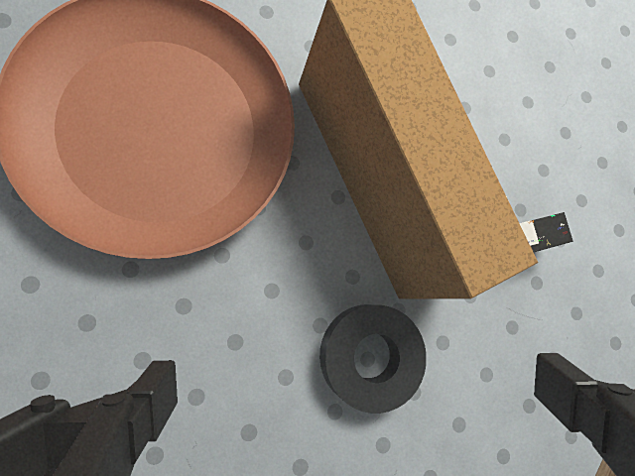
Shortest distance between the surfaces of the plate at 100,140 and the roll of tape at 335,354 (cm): 8.8
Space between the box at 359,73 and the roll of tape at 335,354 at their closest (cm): 1.1
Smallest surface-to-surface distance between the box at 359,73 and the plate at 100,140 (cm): 1.6
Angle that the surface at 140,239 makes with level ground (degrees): 33
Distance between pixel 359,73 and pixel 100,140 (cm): 17.7
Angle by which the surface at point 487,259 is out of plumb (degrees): 90
